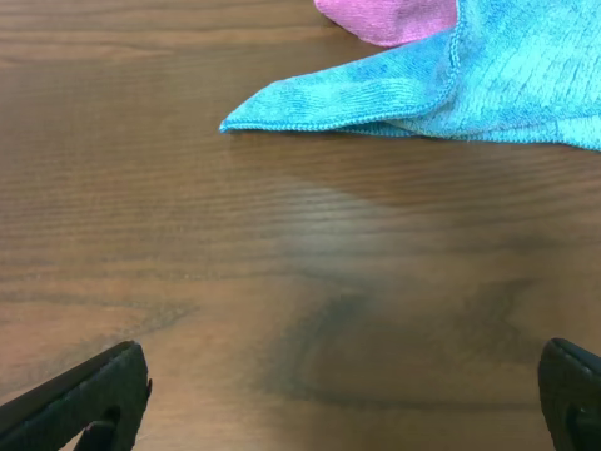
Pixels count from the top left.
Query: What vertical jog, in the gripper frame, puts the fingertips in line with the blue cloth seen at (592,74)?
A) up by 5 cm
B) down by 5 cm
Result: A
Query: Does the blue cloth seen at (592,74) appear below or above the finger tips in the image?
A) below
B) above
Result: B
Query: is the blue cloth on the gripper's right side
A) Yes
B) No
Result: A
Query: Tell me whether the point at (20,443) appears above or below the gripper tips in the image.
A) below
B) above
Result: A
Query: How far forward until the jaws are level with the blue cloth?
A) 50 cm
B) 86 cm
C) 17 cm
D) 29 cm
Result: C
